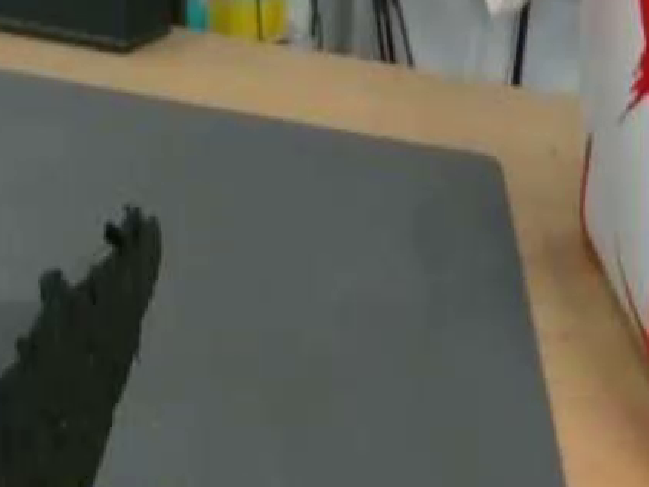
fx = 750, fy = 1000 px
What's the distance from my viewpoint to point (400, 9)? 285.9 cm
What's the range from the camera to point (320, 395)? 32.2 cm
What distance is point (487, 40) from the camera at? 300.3 cm
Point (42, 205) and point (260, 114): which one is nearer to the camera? point (42, 205)
